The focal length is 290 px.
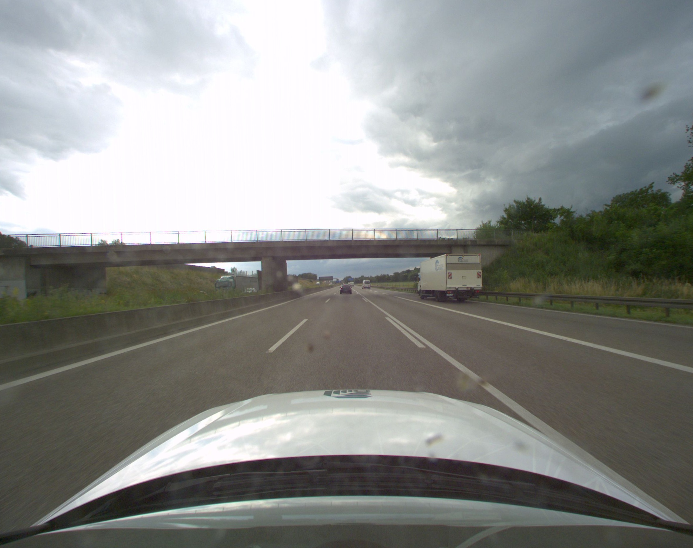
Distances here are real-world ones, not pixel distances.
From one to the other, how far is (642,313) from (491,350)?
10754 millimetres

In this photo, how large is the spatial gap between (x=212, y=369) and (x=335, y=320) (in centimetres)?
676

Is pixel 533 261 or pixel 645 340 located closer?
pixel 645 340

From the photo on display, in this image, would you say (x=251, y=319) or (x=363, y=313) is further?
(x=363, y=313)

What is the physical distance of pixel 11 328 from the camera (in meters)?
5.17

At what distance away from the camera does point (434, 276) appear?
74.3 feet

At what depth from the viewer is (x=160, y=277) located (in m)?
52.3

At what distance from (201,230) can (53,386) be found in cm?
2472

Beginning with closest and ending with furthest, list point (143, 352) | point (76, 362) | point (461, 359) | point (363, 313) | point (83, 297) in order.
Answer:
point (461, 359) < point (76, 362) < point (143, 352) < point (363, 313) < point (83, 297)

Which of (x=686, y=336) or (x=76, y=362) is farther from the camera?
(x=686, y=336)

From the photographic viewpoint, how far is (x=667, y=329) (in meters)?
8.25

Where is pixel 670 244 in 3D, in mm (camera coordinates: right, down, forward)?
(26307, -2348, 23578)

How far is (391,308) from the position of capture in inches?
679

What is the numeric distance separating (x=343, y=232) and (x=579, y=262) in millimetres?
22580

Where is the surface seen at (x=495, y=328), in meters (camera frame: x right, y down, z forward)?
(4.71, 1.70, 9.05)

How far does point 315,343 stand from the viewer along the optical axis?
23.8 ft

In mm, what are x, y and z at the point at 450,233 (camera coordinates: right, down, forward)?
(11987, -4550, 33263)

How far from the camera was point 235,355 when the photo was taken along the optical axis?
6192 millimetres

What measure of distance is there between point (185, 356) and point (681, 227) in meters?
41.5

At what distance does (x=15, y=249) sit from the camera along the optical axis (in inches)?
987

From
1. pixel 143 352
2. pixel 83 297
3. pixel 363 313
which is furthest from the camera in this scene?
pixel 83 297

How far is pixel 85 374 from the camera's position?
5.02m

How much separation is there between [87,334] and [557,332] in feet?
40.0
